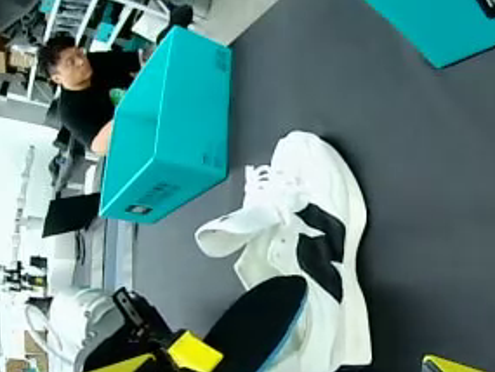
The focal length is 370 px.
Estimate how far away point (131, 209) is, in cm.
75.0
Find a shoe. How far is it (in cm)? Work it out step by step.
Location: (336, 219)
Edges: (254, 165), (354, 369)
Span in pixels = sqrt((354 - 254)**2 + (369 - 165)**2) = 227 px
Actual span ~ 25.3 cm
Distance from the camera = focal length * actual span / span in pixels = 370 * 25.3 / 227 = 41.2 cm
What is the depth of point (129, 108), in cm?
85.9
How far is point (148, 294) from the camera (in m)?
0.842
